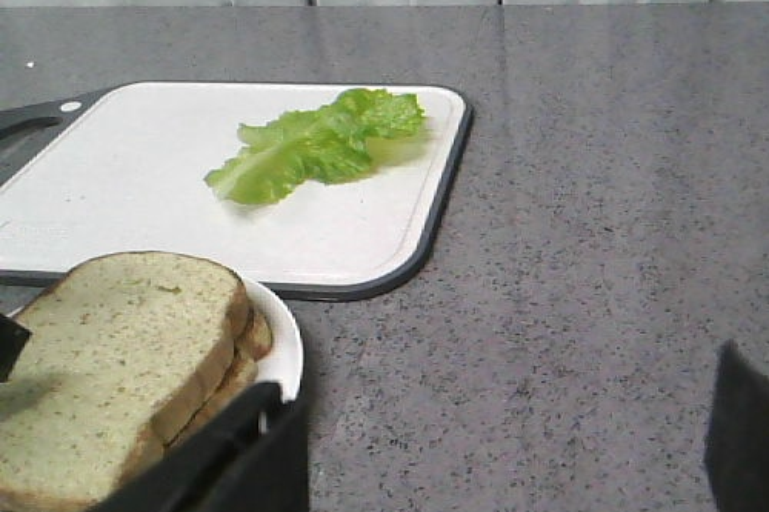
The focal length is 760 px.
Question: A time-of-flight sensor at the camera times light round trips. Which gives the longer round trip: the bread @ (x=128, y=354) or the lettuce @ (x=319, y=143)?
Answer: the lettuce

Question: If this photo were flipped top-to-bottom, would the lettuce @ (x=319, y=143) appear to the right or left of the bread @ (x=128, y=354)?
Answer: right

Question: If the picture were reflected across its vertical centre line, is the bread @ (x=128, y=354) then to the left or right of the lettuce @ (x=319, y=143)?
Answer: right

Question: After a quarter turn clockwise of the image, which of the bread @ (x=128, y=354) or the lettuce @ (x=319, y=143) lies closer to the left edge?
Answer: the bread

